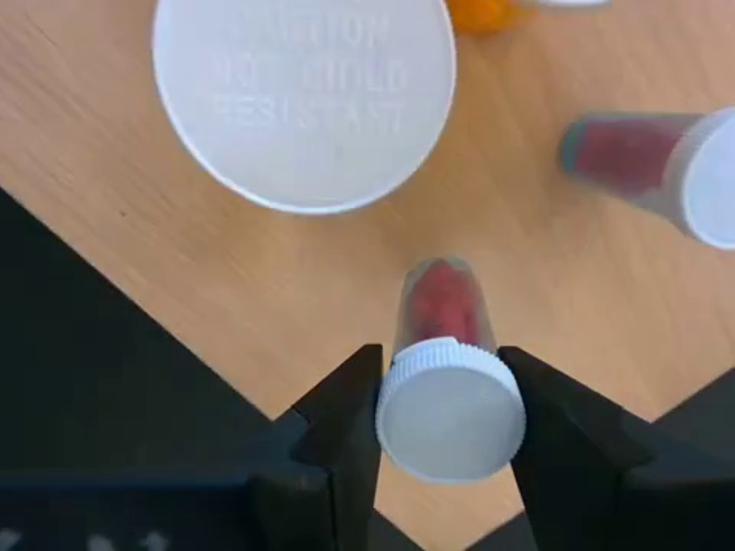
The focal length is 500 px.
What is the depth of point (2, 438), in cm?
17.8
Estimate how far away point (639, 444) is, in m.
0.064
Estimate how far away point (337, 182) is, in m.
0.083
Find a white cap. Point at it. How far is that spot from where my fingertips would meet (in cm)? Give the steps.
Where the fingertips would meet: pixel (442, 367), depth ≈ 11.0 cm
White cap: pixel (450, 407), depth ≈ 7.8 cm
Forward = object depth − fingertip depth = 7.8 − 11.0 = -3.2 cm
Right of the fingertips ≈ -0.1 cm
Down from the fingertips ≈ 0.1 cm
Distance = √(forward² + right² + down²) = √((-3.2)² + (-0.1)² + 0.1²) = 3.2 cm
